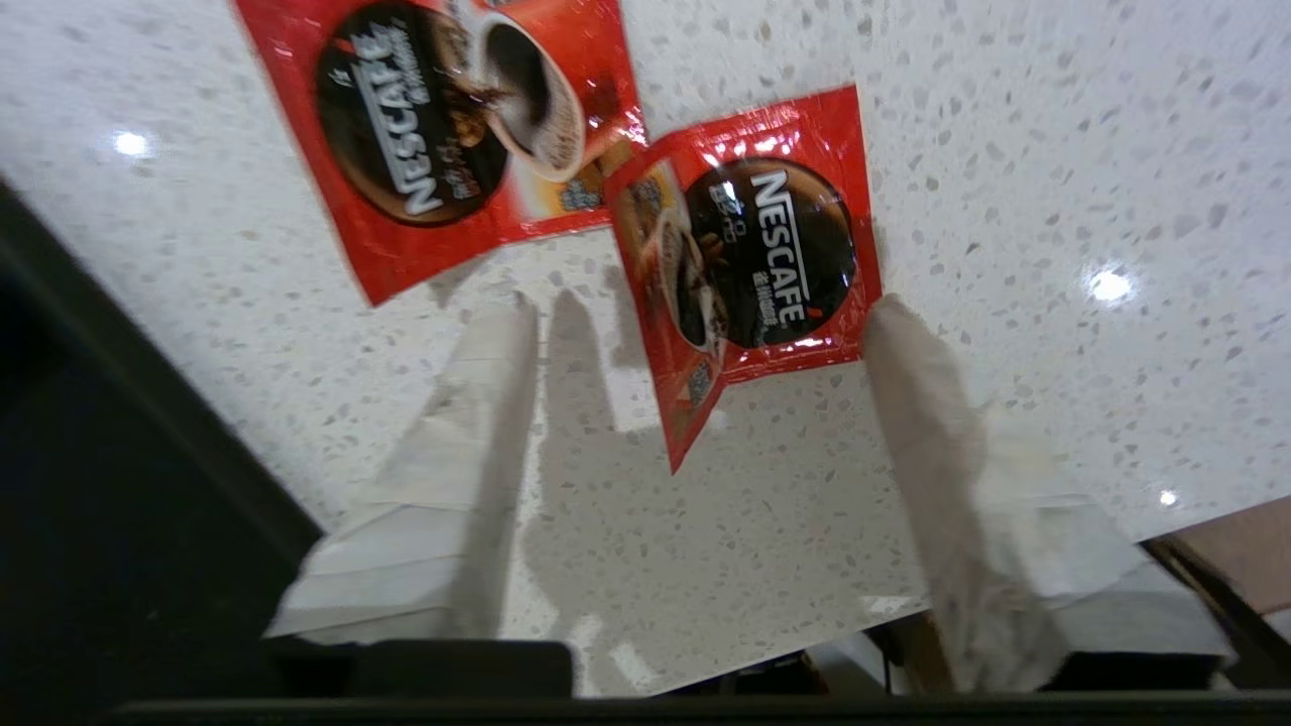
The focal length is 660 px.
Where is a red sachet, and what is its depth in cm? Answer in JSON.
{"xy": [741, 198], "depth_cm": 13.2}
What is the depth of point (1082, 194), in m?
0.13
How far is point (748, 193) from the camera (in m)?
0.13
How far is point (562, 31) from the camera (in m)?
0.12
